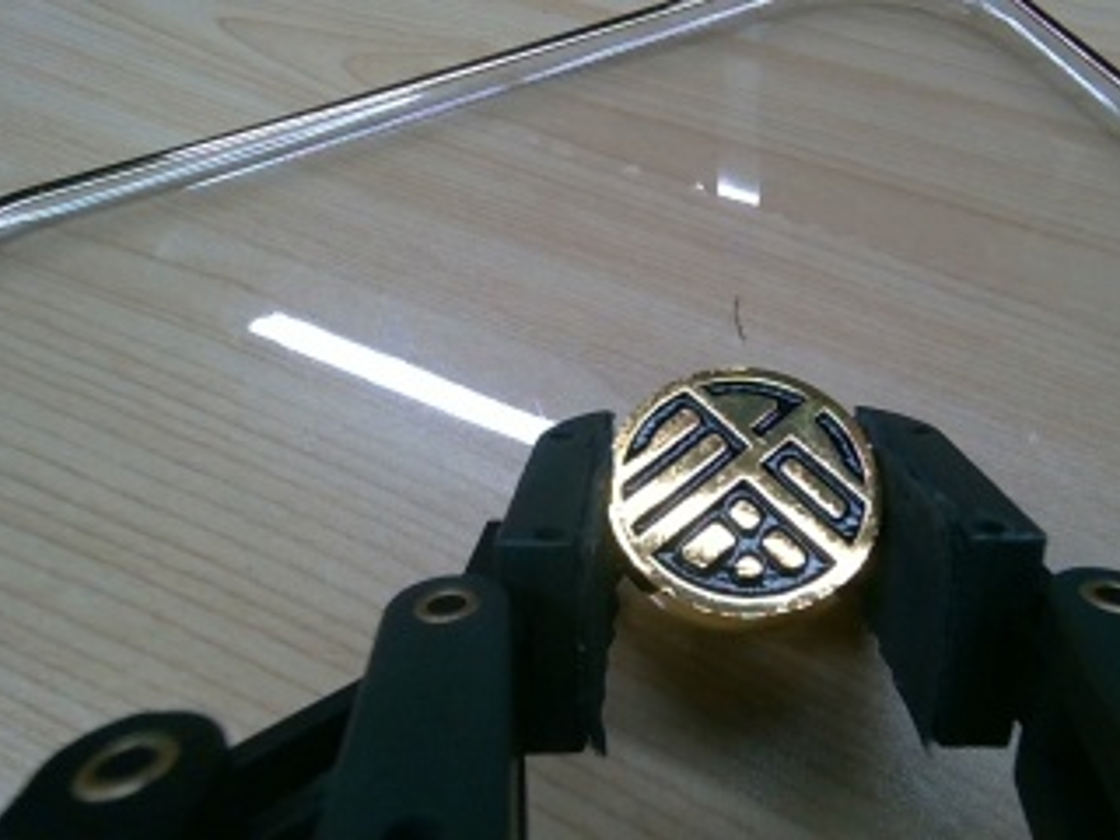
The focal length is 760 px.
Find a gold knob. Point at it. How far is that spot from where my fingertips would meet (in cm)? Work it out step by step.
Where the fingertips would meet: at (727, 464), depth: about 11.2 cm
Gold knob: at (743, 516), depth: about 8.6 cm
Ahead = object depth - fingertip depth = 8.6 - 11.2 = -2.6 cm
Right of the fingertips: about 0.0 cm
Down from the fingertips: about 0.4 cm
Total distance = sqrt(ahead^2 + right^2 + down^2) = sqrt((-2.6)^2 + 0.0^2 + 0.4^2) = 2.6 cm
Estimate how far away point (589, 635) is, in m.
0.073
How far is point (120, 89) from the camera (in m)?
0.175
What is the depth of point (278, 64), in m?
0.180
